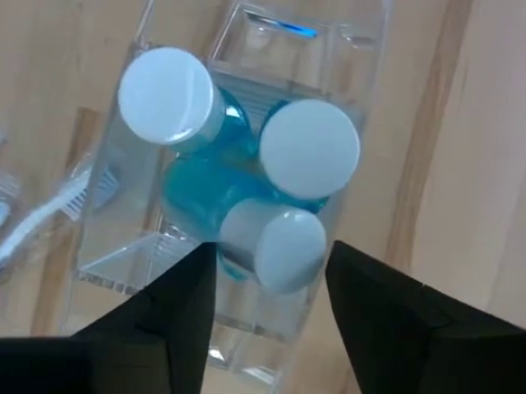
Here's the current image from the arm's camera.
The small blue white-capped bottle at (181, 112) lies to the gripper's left.
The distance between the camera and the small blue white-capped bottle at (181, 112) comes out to 89 millimetres.
